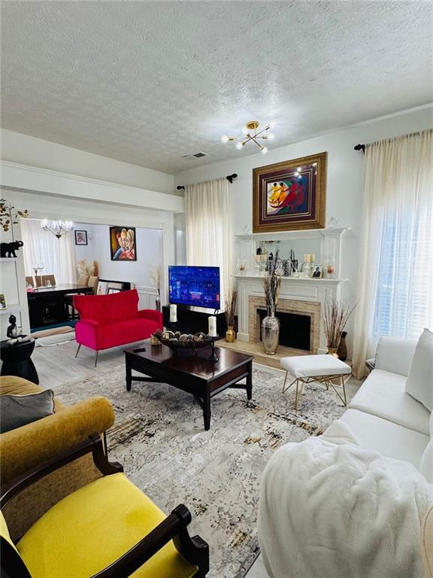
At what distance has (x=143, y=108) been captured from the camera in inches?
117

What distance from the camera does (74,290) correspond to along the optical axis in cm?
695

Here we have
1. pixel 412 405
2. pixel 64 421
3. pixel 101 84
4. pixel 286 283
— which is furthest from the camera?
pixel 286 283

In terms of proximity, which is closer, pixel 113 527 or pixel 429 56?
pixel 113 527

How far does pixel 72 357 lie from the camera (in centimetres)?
432

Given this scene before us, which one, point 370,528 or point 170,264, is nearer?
point 370,528

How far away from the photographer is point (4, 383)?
2.33m

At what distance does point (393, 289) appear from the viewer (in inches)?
129

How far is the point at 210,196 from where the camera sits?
4.95 m

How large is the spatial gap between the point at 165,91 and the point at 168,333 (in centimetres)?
234

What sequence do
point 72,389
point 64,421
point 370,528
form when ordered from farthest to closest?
point 72,389
point 64,421
point 370,528

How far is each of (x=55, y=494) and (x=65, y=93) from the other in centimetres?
313

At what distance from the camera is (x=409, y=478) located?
85cm

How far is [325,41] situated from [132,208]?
371cm

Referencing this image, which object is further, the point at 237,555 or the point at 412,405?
the point at 412,405

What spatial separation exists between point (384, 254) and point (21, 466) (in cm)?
367

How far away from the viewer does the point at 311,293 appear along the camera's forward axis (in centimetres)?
392

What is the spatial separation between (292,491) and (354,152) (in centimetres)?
380

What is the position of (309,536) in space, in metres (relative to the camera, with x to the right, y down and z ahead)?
(0.27, 0.73, 0.84)

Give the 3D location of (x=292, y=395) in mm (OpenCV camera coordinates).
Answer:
(807, 1125, 3033)

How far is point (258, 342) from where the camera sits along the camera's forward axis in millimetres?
4527

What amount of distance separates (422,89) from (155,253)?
16.6 ft

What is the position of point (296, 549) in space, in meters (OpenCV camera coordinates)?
(0.24, 0.79, 0.87)
